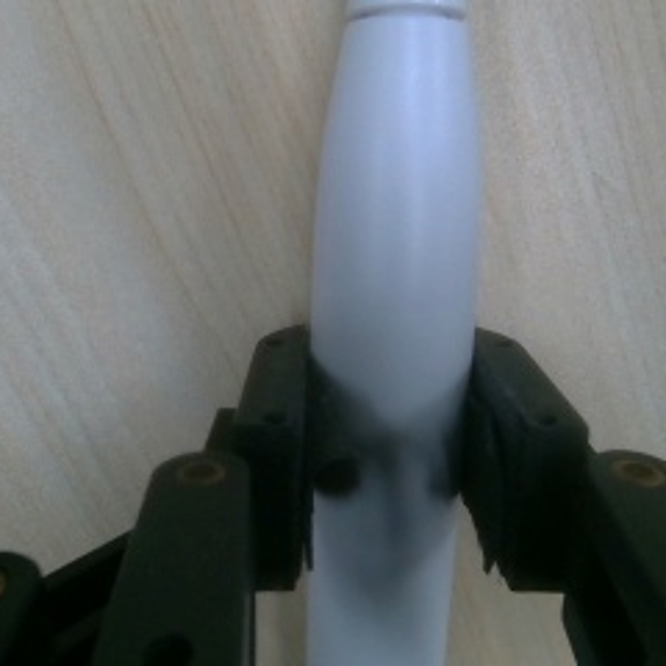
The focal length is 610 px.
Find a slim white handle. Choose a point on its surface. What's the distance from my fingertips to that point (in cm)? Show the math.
Where the fingertips would meet: pixel (374, 367), depth ≈ 11.2 cm
Slim white handle: pixel (398, 212), depth ≈ 7.9 cm
Ahead = object depth - fingertip depth = 7.9 - 11.2 = -3.3 cm
Right of the fingertips ≈ 0.1 cm
Down from the fingertips ≈ -2.2 cm
Distance = √(ahead² + right² + down²) = √((-3.3)² + 0.1² + (-2.2)²) = 4.0 cm
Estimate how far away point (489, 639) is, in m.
0.146
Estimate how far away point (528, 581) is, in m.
0.076
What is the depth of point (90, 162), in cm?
10.5
